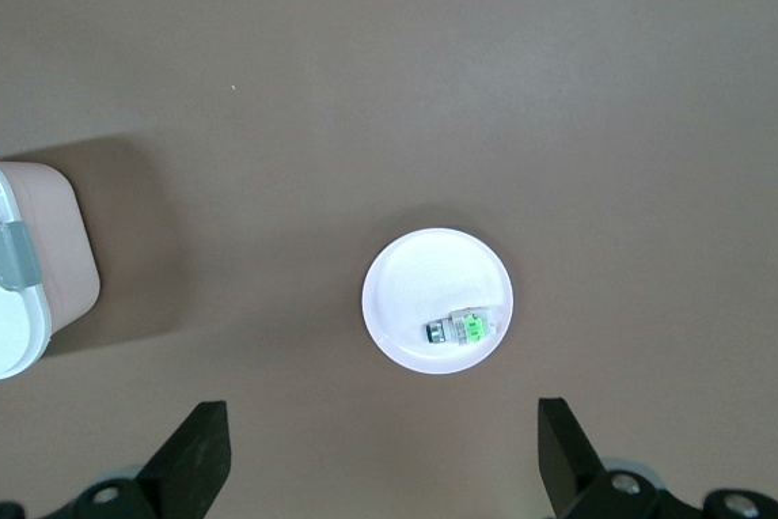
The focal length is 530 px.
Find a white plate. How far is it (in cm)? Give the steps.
Pixel: (432, 273)
Opposite edges: (363, 300), (512, 300)
Size in the image = 512 - 363 = 149 px
Physical size ~ 18.3 cm
Distance = focal length * physical size / size in the image = 530 * 18.3 / 149 = 65.1 cm
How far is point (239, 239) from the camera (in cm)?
65.1
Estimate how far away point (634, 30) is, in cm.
61.0
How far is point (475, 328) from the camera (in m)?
0.64
